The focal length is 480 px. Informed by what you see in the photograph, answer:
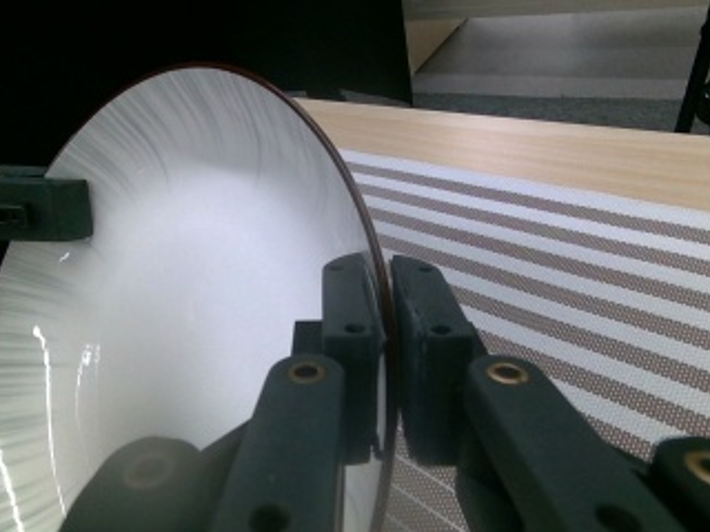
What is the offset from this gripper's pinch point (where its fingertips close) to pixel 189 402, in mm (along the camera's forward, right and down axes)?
(55, -62, 42)

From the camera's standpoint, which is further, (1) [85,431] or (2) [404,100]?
(2) [404,100]

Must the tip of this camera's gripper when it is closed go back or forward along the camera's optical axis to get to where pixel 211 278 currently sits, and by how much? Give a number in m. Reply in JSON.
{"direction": "forward", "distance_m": 0.059}

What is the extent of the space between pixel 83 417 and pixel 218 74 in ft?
0.449

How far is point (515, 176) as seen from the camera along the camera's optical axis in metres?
0.356

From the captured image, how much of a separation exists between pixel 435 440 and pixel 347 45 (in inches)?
59.79

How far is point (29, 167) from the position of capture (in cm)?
19.2

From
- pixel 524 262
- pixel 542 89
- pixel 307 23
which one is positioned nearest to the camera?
pixel 524 262

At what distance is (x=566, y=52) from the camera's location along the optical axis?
1.667 metres

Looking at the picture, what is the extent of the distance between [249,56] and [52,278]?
4.931 feet

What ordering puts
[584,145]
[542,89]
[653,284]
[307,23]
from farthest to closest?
[542,89], [307,23], [584,145], [653,284]

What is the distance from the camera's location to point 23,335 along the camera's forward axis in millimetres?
184

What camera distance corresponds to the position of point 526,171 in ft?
1.171

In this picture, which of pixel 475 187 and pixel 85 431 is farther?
pixel 475 187

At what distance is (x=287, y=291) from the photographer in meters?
0.157

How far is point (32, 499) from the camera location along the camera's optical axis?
165 mm

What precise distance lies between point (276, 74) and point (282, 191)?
1.644 metres

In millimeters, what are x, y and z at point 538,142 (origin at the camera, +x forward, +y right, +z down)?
(375, 140, -95)

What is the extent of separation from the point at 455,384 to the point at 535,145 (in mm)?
338

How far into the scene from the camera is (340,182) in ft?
0.387

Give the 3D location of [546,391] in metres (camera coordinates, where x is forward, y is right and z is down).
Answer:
(0.066, 0.026, 0.017)

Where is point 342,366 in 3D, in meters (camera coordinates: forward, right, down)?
(0.077, -0.002, 0.016)

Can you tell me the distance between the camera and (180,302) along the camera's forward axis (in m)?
0.176

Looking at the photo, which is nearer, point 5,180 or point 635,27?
point 5,180

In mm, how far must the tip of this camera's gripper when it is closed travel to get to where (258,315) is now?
63

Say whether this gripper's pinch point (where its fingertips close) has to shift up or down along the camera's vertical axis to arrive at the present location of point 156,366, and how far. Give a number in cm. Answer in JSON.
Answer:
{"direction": "down", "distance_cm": 3.1}
